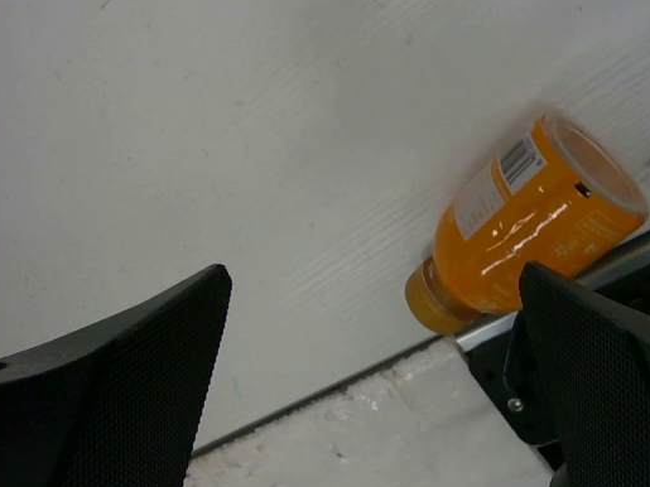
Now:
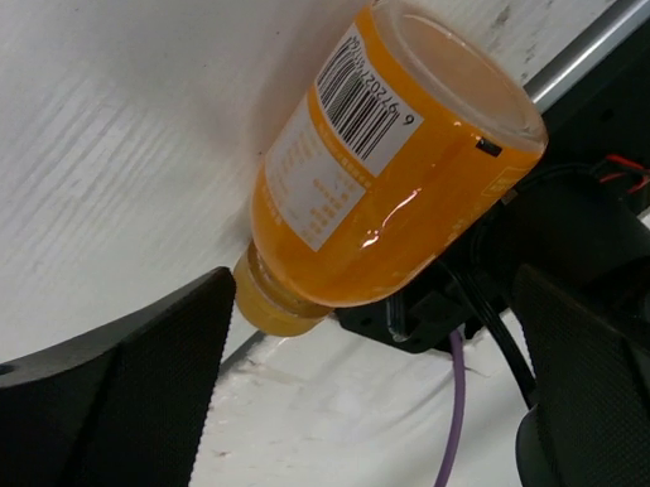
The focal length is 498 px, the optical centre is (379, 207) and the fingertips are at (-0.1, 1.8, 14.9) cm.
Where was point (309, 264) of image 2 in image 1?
[460, 253]
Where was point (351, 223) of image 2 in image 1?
[491, 225]
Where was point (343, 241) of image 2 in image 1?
[483, 237]
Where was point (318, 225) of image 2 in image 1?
[472, 223]
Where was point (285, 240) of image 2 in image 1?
[451, 234]
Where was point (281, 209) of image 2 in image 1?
[455, 213]
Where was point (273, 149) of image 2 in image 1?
[463, 188]
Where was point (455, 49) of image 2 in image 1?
[601, 159]
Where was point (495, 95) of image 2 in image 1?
[612, 181]
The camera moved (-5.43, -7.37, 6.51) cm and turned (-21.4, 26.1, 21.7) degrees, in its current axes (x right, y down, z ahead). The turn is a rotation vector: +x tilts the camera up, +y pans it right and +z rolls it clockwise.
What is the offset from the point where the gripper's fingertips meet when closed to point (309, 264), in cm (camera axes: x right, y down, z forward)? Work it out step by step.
In image 1: (460, 253)
Lens distortion: small
With the camera's turn undone = (460, 253) rotated by (21.4, -26.1, -21.7) degrees = (204, 73)
Parallax in y = 73 - 264 = -191 px
Pixels from centre = 73 - 207 = -134 px
Depth = (focal length * move down - pixels from centre * move ahead) / parallax = (498 * (-7.37) - (-134) * 6.51) / (-191) = (-3670.26 - (-872.34)) / (-191) = -2797.92 / (-191) = 14.6 cm
Right of the camera = (x - centre x) * depth / focal length = (309 - 379) * 14.6 / 498 = -2.1 cm
Down from the camera = (y - centre y) * depth / focal length = (264 - 207) * 14.6 / 498 = 1.7 cm
Offset = (right, down, depth) - fingertips = (-2.1, 1.7, 14.6) - (-0.1, 1.8, 14.9) = (-2.0, -0.1, -0.3) cm
Is that point where the fingertips would close? yes
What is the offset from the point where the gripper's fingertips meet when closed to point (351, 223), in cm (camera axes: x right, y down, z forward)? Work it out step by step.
In image 1: (491, 225)
Lens distortion: small
With the camera's turn undone = (491, 225) rotated by (21.4, -26.1, -21.7) degrees = (223, 32)
Parallax in y = 32 - 223 = -191 px
Pixels from centre = 32 - 207 = -175 px
Depth = (focal length * move down - pixels from centre * move ahead) / parallax = (498 * (-7.37) - (-175) * 6.51) / (-191) = (-3670.26 - (-1139.25)) / (-191) = -2531.01 / (-191) = 13.3 cm
Right of the camera = (x - centre x) * depth / focal length = (351 - 379) * 13.3 / 498 = -0.7 cm
Down from the camera = (y - centre y) * depth / focal length = (223 - 207) * 13.3 / 498 = 0.4 cm
Offset = (right, down, depth) - fingertips = (-0.7, 0.4, 13.3) - (-0.1, 1.8, 14.9) = (-0.6, -1.4, -1.6) cm
Is that point where the fingertips would close? no
